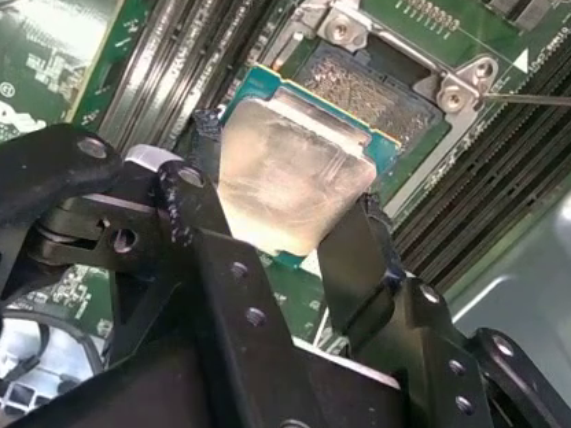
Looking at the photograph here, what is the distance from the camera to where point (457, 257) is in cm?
23.2

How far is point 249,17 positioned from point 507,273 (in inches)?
5.77

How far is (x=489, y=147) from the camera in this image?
0.201m

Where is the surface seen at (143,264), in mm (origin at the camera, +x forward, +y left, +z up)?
(107, 28, -10)

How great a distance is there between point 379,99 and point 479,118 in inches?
1.49

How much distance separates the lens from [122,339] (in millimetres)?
98

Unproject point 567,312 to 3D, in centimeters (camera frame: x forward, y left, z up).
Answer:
(19.8, -9.9, -3.5)

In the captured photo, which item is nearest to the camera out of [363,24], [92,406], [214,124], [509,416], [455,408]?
[92,406]

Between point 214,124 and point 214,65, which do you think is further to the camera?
point 214,65

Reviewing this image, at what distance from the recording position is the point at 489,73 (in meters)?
0.188

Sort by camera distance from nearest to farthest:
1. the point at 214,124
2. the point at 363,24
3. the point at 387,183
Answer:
the point at 214,124, the point at 363,24, the point at 387,183

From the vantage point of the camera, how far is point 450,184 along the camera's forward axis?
207 mm

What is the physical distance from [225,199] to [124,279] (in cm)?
4.9

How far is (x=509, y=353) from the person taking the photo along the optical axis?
0.375 ft

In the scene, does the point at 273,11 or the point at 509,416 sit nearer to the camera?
the point at 509,416

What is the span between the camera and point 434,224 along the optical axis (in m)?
0.220

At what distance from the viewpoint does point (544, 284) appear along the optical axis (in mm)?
212

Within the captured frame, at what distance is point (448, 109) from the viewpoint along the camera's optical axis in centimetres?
18.8

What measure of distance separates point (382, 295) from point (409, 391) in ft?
0.116

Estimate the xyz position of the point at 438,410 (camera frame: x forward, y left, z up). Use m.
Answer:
(0.082, -0.023, -0.029)

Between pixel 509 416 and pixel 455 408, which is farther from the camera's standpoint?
pixel 509 416

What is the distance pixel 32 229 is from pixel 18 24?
0.109m

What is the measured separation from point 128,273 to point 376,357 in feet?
0.171
